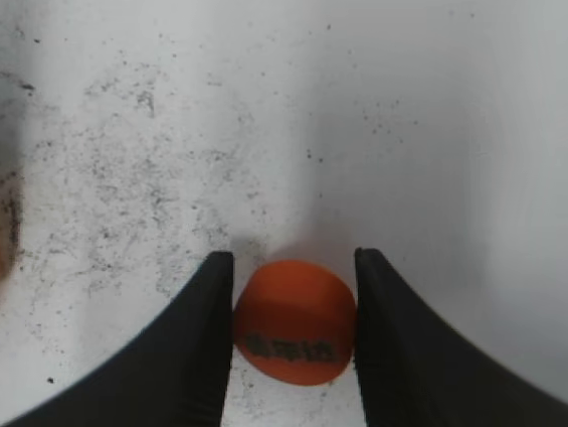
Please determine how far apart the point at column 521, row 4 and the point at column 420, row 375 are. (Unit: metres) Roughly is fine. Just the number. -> 0.10
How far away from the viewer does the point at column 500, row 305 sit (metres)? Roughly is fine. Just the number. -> 0.13
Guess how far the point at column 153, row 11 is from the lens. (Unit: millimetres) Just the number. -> 132
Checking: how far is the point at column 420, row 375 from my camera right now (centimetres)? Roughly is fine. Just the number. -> 7
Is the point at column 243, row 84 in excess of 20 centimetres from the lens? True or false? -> False
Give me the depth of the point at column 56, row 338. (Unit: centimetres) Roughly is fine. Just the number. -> 14
